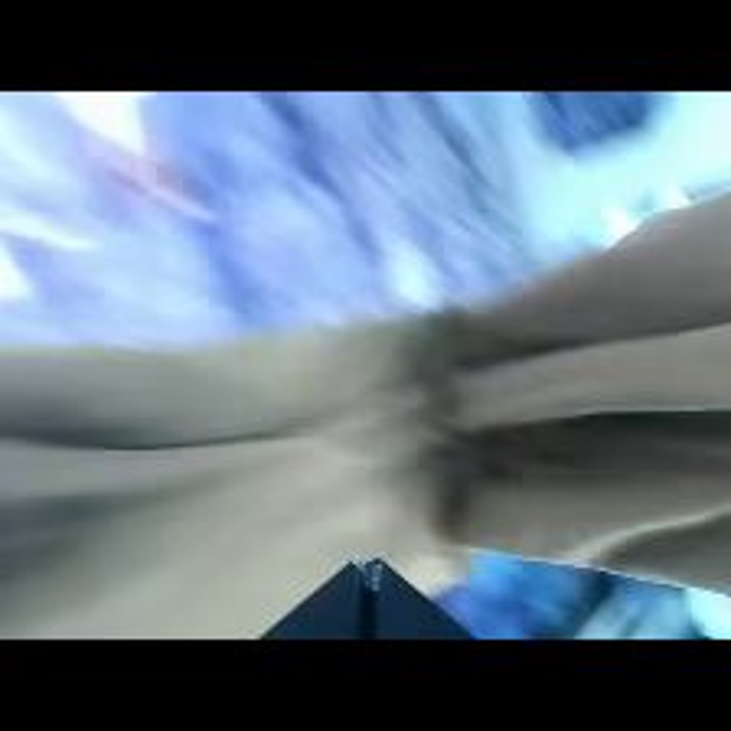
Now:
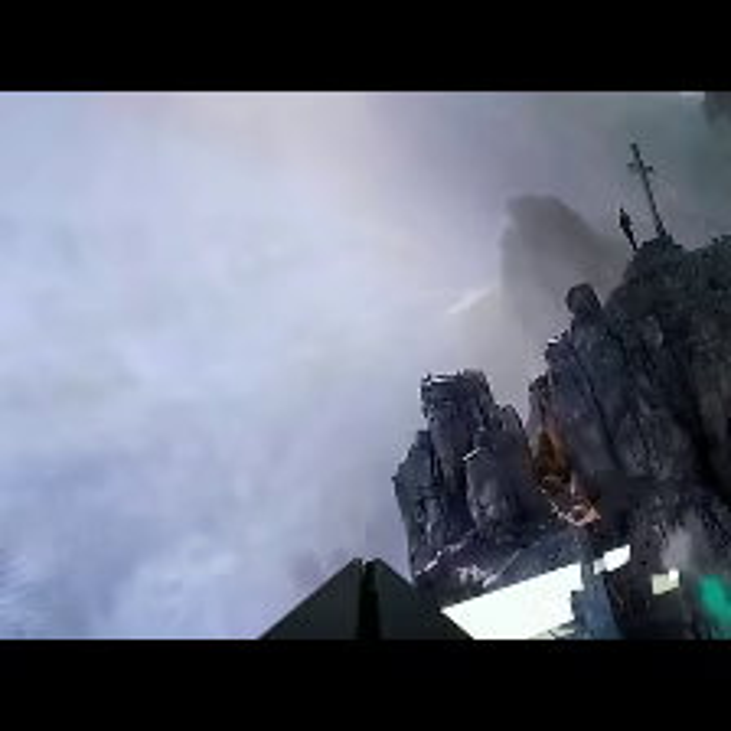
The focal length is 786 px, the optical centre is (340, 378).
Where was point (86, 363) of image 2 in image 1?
out of view
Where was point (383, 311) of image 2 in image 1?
out of view
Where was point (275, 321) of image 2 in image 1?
out of view
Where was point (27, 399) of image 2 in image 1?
out of view
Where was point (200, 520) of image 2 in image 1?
out of view
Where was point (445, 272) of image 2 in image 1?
[75, 175]
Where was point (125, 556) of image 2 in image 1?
out of view
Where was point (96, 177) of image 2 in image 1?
out of view
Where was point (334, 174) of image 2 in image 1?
out of view
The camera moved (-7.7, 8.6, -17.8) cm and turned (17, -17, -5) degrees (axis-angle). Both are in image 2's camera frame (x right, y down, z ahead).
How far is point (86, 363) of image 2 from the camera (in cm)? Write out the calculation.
Match in image 1: out of view, so can't triangulate
Estimated depth ≈ 41.3 cm
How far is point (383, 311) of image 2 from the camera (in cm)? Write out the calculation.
Match in image 1: out of view, so can't triangulate
Estimated depth ≈ 51.0 cm
